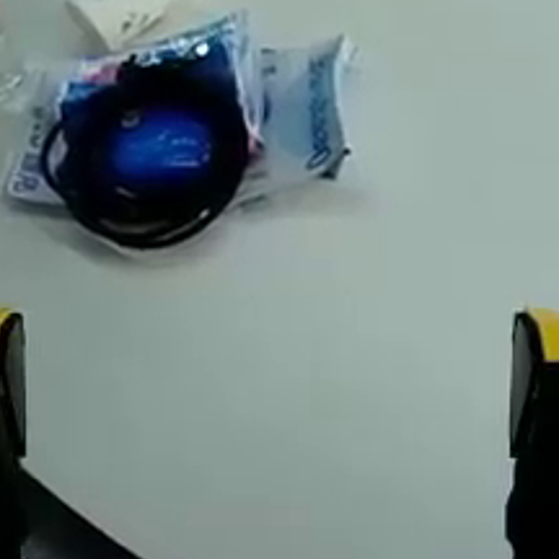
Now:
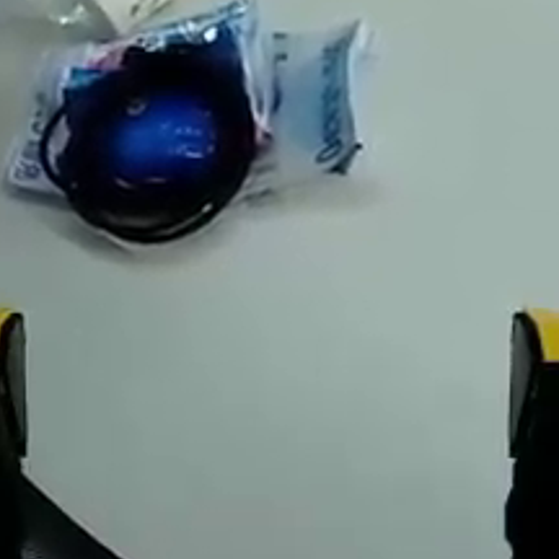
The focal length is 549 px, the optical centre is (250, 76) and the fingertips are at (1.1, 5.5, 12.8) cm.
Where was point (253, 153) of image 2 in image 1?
[246, 161]
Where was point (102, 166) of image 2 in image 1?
[99, 176]
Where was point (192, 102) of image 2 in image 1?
[186, 114]
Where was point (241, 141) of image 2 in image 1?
[235, 150]
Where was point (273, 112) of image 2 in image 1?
[263, 122]
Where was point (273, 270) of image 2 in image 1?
[269, 272]
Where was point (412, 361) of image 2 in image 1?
[409, 354]
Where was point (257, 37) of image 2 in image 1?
[248, 52]
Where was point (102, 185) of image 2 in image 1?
[100, 193]
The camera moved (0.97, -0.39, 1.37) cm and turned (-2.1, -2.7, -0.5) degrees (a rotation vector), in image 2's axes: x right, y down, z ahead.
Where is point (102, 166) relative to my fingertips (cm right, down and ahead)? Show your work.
Match in image 1: (99, 176)
Lens distortion: small
Corrected for the turn = (99, 176) rotated by (2.1, 2.7, 0.5) degrees = (127, 153)
Disparity in x = 127 - 102 = 25 px
Pixels from centre = 127 - 250 = -123 px
Depth = (focal length * move right - pixels from centre * move ahead) / disparity = (549 * 0.97 - (-123) * 1.37) / 25 = (532.53 - (-168.51)) / 25 = 701.04 / 25 = 28.0 cm
Right of the camera ≈ -7.9 cm
Down from the camera ≈ 4.8 cm
Offset = (right, down, depth) - fingertips = (-7.9, 4.8, 28.0) - (1.1, 5.5, 12.8) = (-9.0, -0.7, 15.2) cm
If I closed now, would that point be between the fingertips? no
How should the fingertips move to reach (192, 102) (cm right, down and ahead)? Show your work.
Match in image 1: (186, 114)
Lens distortion: small
Corrected for the turn = (186, 114) rotated by (2.1, 2.7, 0.5) degrees = (212, 93)
Disparity in x = 212 - 192 = 20 px
Pixels from centre = 212 - 250 = -38 px
Depth = (focal length * move right - pixels from centre * move ahead) / disparity = (549 * 0.97 - (-38) * 1.37) / 20 = (532.53 - (-52.06)) / 20 = 584.59 / 20 = 29.2 cm
Right of the camera = (x - centre x) * depth / focal length = (192 - 250) * 29.2 / 549 = -3.1 cm
Down from the camera = (y - centre y) * depth / focal length = (102 - 76) * 29.2 / 549 = 1.4 cm
Offset = (right, down, depth) - fingertips = (-3.1, 1.4, 29.2) - (1.1, 5.5, 12.8) = (-4.2, -4.1, 16.4) cm
If I closed now, would that point be between the fingertips? no
